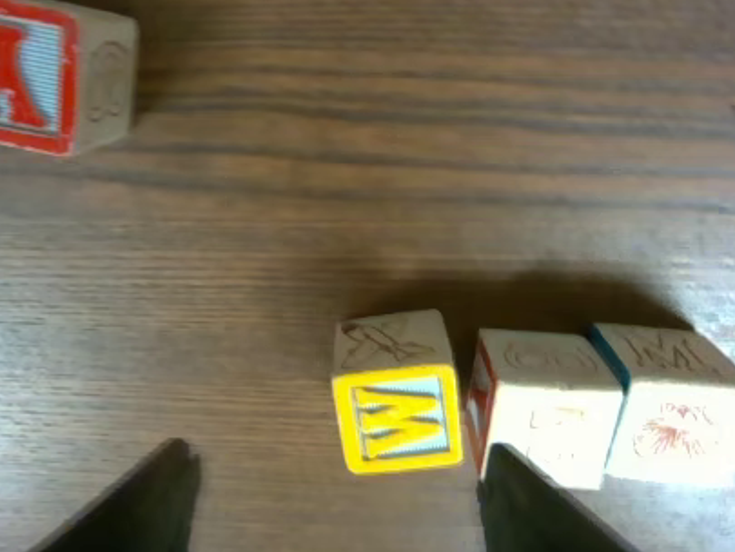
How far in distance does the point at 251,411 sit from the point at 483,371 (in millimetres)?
74

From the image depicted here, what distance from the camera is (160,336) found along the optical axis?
0.575 ft

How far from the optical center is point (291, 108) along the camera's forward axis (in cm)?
15.1

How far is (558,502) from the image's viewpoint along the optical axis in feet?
0.242

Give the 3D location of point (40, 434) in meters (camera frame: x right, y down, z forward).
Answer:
(-0.108, 0.052, 0.189)

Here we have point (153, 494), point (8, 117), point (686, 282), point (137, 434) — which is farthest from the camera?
point (137, 434)

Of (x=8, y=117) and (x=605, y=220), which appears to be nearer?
(x=8, y=117)

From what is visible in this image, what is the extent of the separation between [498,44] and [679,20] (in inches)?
1.70

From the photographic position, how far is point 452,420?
14.6 cm

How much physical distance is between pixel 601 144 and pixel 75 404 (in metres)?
0.174

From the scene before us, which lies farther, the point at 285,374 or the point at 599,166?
the point at 285,374

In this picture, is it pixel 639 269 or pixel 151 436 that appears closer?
pixel 639 269

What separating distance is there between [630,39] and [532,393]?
0.089 meters

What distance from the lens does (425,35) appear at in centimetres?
14.4

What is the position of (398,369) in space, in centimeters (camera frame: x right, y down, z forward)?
(0.7, 2.2, 14.2)

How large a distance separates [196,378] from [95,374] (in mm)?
32

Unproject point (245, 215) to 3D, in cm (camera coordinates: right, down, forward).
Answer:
(-3.4, -1.7, 16.1)

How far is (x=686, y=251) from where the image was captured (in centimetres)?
16.3

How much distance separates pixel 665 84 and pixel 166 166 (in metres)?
0.130

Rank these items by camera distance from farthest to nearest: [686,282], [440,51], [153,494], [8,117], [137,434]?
[137,434]
[686,282]
[440,51]
[8,117]
[153,494]

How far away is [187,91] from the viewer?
149mm

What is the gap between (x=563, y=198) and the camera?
0.520 feet

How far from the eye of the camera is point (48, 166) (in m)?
0.157
